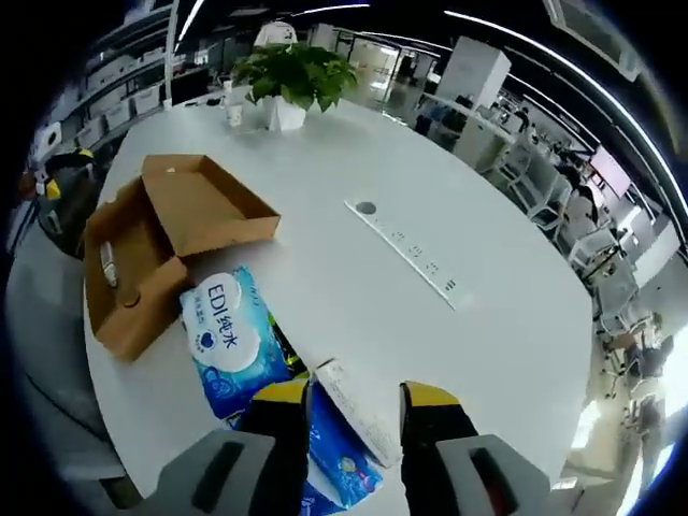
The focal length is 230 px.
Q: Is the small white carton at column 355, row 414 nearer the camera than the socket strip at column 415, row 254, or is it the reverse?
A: the small white carton
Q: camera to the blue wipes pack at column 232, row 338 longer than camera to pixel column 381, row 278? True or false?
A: false
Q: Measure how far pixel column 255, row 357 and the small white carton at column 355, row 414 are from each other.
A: 10.3 cm
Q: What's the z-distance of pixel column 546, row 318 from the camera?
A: 37.9 cm
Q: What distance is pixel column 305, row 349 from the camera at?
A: 25.8 cm
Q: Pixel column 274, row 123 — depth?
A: 54.7 cm
